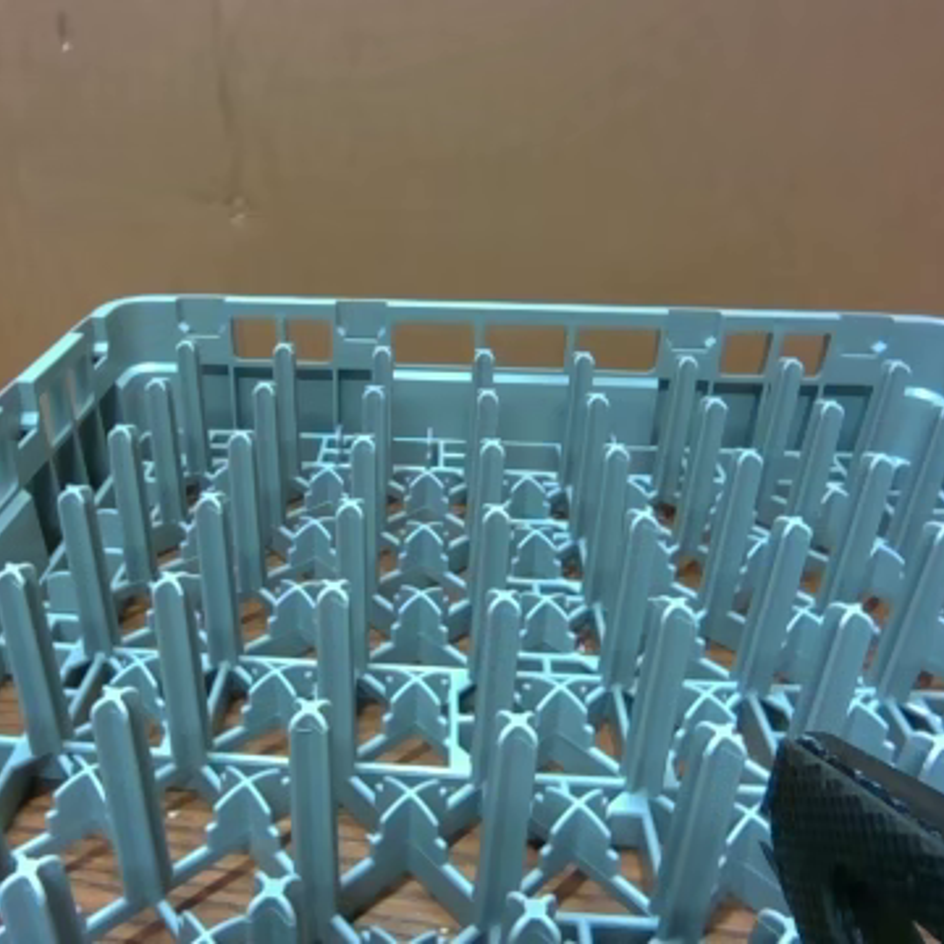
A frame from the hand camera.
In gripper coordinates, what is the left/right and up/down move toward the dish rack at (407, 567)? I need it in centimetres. 1.7 centimetres right / 14.1 centimetres down
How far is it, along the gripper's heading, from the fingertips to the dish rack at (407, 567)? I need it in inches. 11.0 inches
